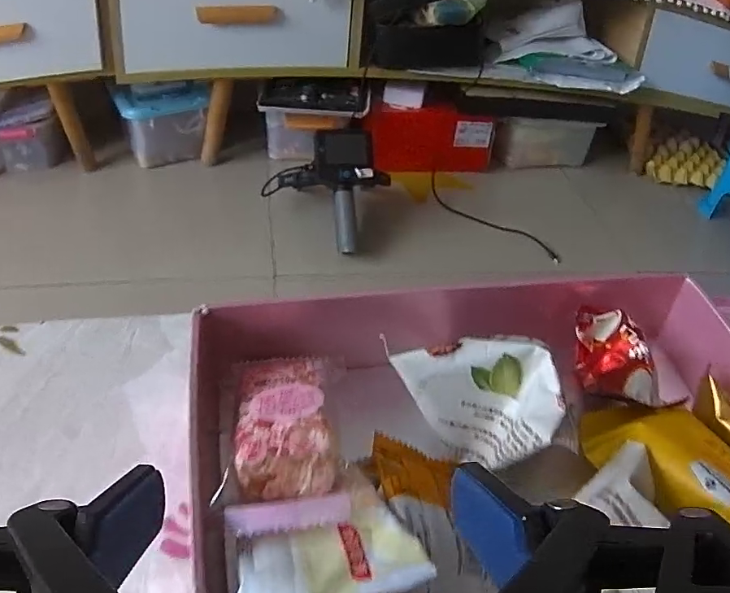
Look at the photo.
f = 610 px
What's the distance to the point at column 487, row 324 from the camera position?
Answer:
About 28.1 centimetres
How far does the camera sit from the pink box at column 473, row 307?
Answer:
About 27.4 centimetres
